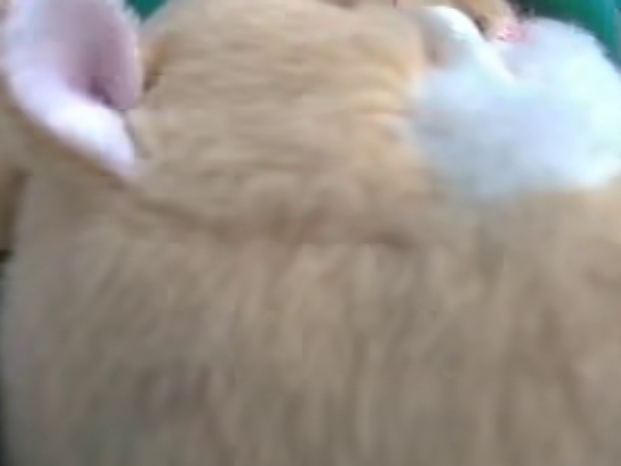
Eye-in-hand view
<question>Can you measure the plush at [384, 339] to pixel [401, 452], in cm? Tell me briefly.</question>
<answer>Close to 0.8 cm.</answer>
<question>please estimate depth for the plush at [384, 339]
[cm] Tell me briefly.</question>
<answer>I'd estimate 5.6 cm.</answer>
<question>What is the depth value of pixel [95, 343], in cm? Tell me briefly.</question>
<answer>Its depth is about 6.0 cm.</answer>
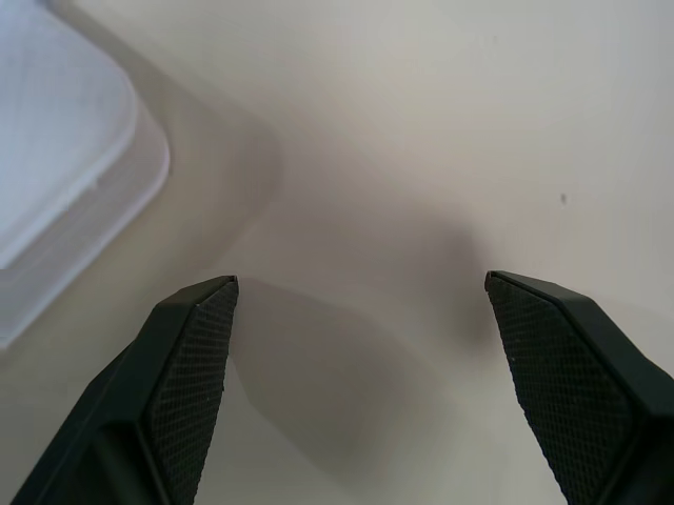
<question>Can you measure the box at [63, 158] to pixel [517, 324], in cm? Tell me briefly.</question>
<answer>Close to 10.3 cm.</answer>
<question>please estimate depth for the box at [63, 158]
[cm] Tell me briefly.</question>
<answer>I'd estimate 8.8 cm.</answer>
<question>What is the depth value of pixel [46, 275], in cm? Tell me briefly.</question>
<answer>Its depth is about 9.1 cm.</answer>
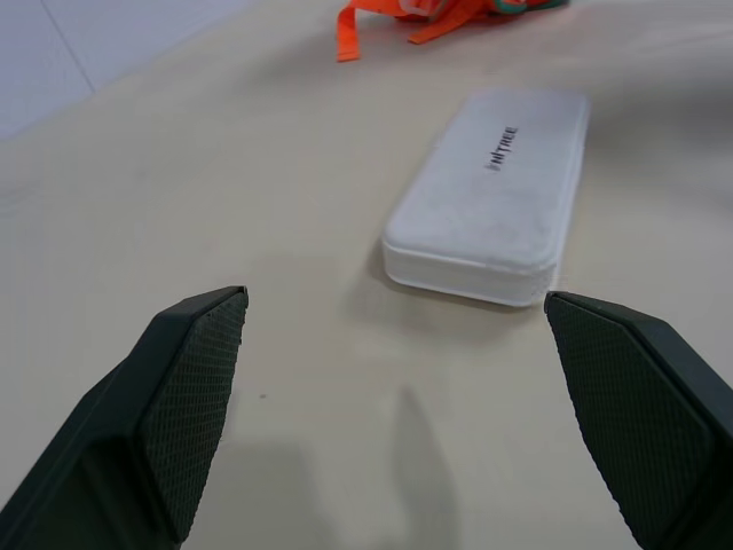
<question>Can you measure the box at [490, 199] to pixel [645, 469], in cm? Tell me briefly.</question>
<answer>Close to 15.2 cm.</answer>
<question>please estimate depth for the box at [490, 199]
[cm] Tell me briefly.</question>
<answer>I'd estimate 20.7 cm.</answer>
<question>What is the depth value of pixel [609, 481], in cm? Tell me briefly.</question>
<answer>Its depth is about 7.9 cm.</answer>
